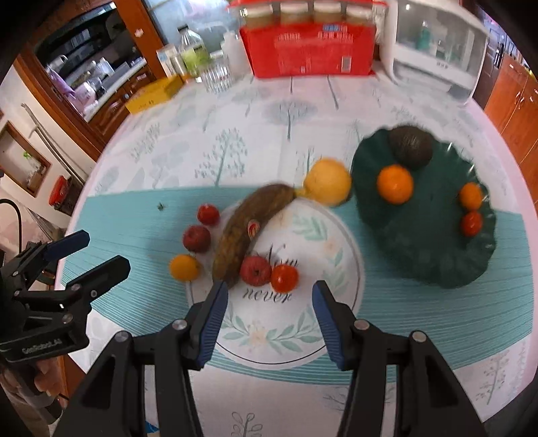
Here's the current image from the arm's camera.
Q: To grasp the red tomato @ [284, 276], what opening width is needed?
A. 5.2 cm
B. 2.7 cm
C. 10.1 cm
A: B
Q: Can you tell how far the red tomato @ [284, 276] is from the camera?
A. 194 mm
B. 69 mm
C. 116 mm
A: A
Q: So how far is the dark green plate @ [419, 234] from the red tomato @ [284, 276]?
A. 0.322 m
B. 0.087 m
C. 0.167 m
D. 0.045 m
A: C
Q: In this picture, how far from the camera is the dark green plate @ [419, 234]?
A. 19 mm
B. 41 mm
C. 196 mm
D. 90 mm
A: C
